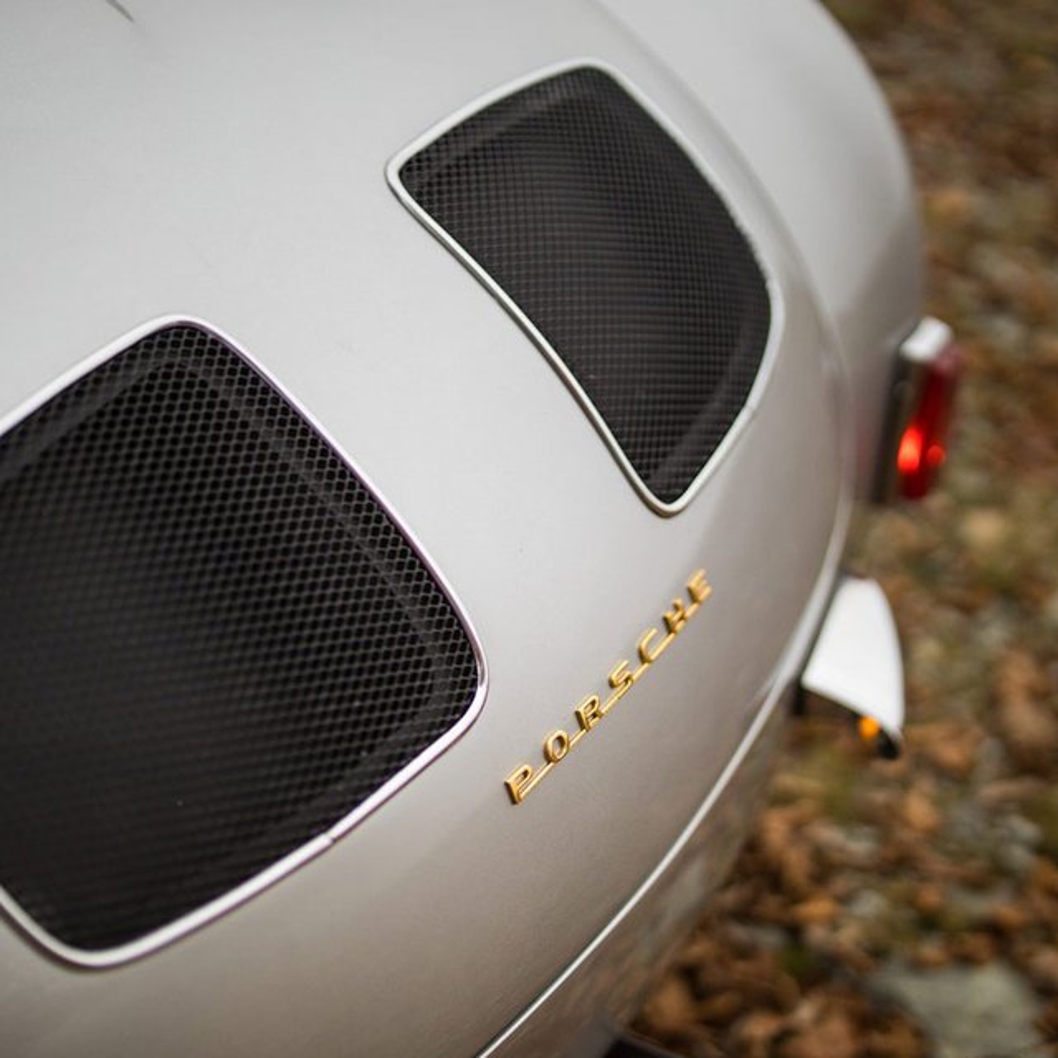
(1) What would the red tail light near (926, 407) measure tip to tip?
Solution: 12 cm
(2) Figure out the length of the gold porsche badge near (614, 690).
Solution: 16 cm
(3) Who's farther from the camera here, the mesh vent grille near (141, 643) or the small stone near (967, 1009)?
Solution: the small stone
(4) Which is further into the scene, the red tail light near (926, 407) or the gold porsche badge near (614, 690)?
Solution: the red tail light
